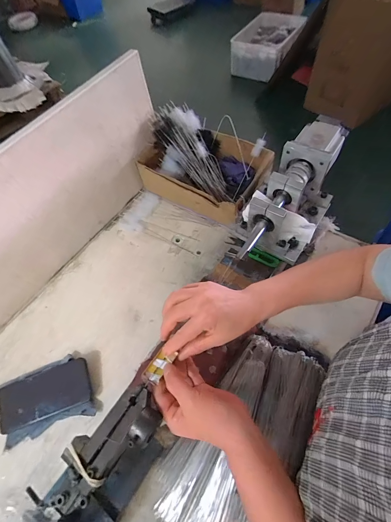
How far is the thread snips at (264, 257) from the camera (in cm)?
52.8
